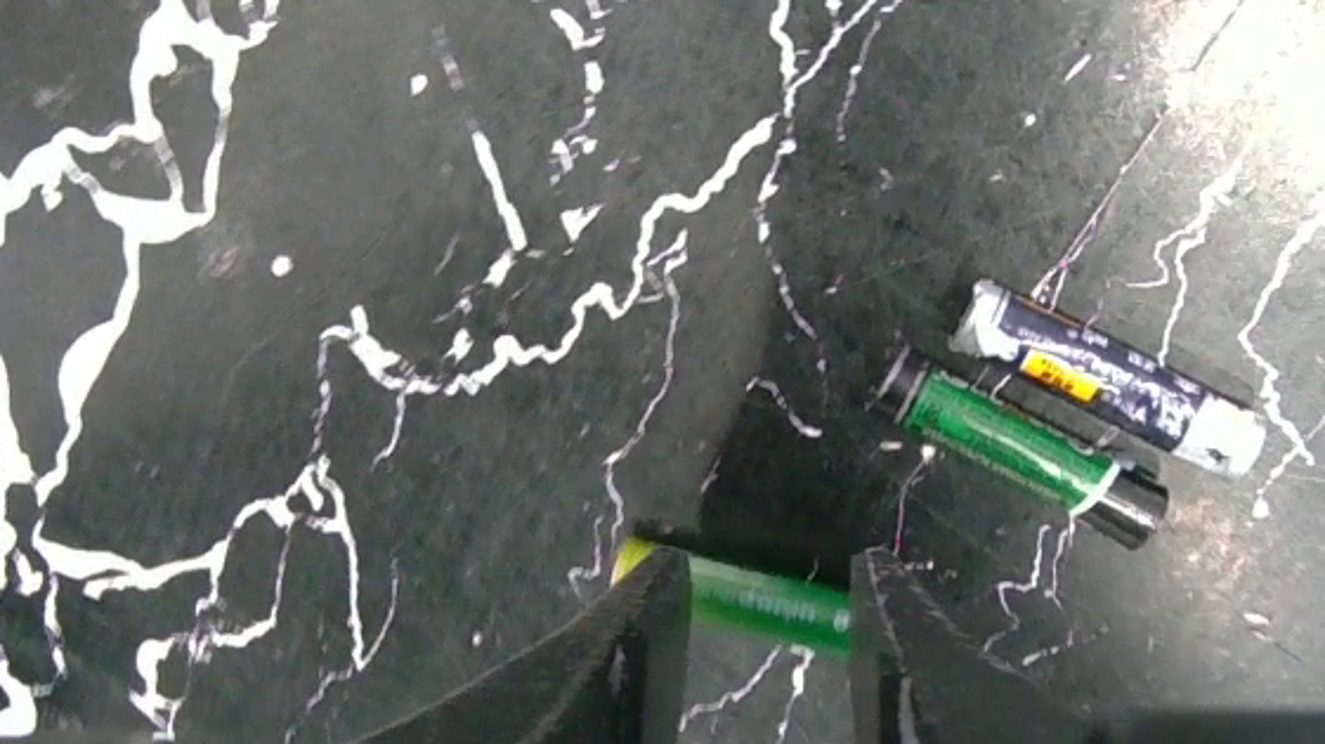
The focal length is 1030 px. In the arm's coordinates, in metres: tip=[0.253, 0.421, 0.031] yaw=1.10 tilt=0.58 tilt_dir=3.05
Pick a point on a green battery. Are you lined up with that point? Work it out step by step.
Green battery: at (1104, 487)
Where the gripper would land: (784, 535)
Gap right in the picture ~ 0.047 m
Gap up in the picture ~ 0.015 m
Picture right, in the arm's axes = (cos(yaw), sin(yaw)) = (cos(1.10), sin(1.10)) = (0.454, 0.891)
Picture up, in the arm's axes = (-sin(yaw), cos(yaw)) = (-0.891, 0.454)
Move = gap right * picture right + gap up * picture up = 0.047 * (0.454, 0.891) + 0.015 * (-0.891, 0.454) = (0.008, 0.049) m
Target = tip + move = (0.253, 0.421) + (0.008, 0.049) = (0.261, 0.470) m
Distance to move = sqrt(0.008**2 + 0.049**2) = 0.050 m
Lined up (within 0.02 m)? 0.050 >= 0.02, so no
